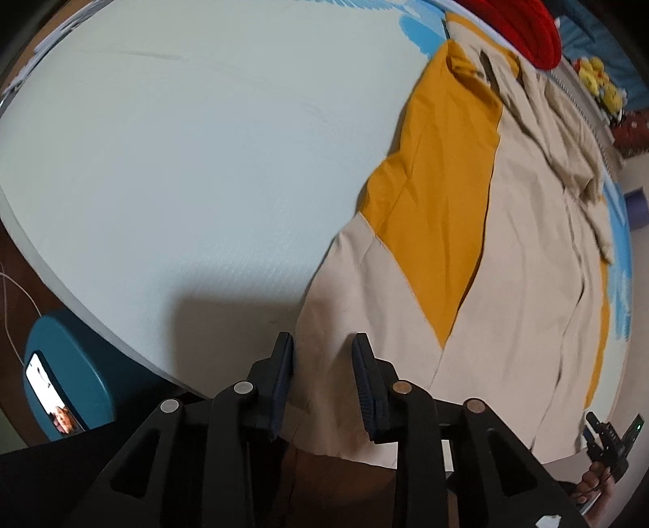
> Camera-to-spot at pixel (430, 160) range?
1) 3.2 inches
2) 6.7 inches
2) 6.7 inches
> Kindly provide the distance between the spot at pixel (219, 76) and the spot at pixel (492, 264).
1) 16.8 inches
2) 11.4 inches
2) 11.4 inches
> Is the spot at pixel (258, 411) nearer to the point the photo was taken from than the spot at pixel (390, 324)?
1) No
2) Yes
2) Yes
> What depth does the camera see the spot at pixel (219, 76) at?
1) 6.1 inches
2) 3.6 inches
3) 10.2 inches
4) 2.1 inches
1) 6.1 inches
> What's the range from the camera to the spot at pixel (405, 67)?
1) 7.9 inches
2) 13.6 inches
3) 23.7 inches
4) 4.5 inches
1) 7.9 inches
